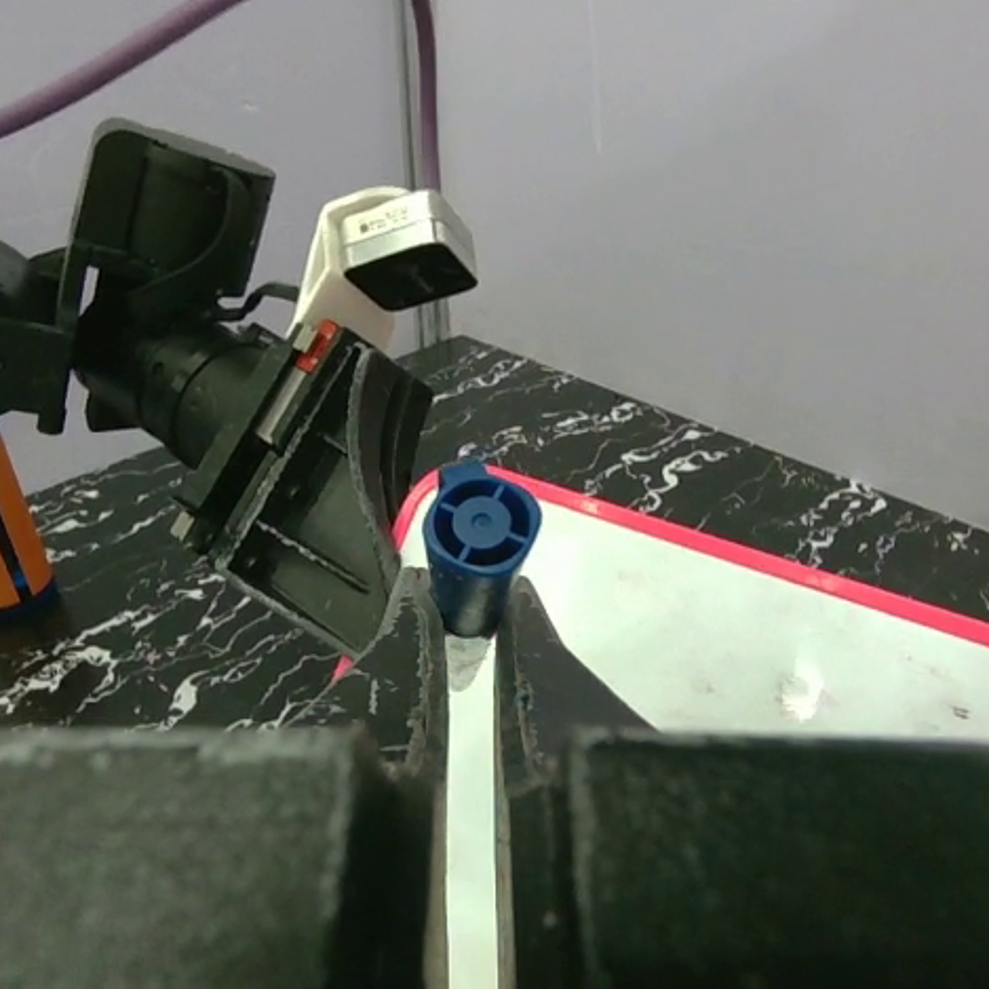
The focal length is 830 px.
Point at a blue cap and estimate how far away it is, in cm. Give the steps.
Pixel: (481, 526)
Endpoints: (424, 530), (517, 570)
Size in pixels = √((517 − 424)² + (570 − 530)²) = 101 px
Real size ≈ 1.1 cm
Depth = focal length × real size ÷ size in pixels = 830 × 1.1 ÷ 101 = 9.0 cm
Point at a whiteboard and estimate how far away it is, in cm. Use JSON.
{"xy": [770, 646], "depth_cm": 26.0}
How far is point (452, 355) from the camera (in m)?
0.952
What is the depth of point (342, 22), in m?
0.791
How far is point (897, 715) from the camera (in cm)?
24.1
